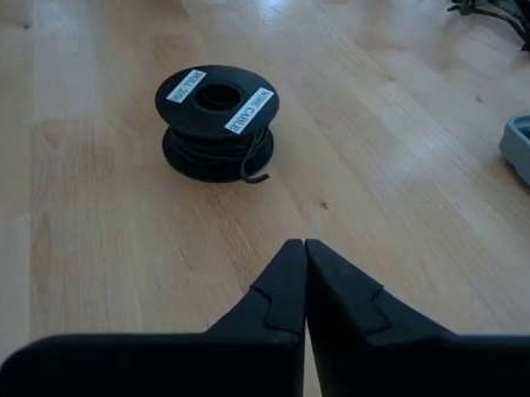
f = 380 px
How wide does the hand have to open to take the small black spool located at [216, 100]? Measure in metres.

~0.051 metres

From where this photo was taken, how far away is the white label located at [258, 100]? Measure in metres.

~0.210 metres

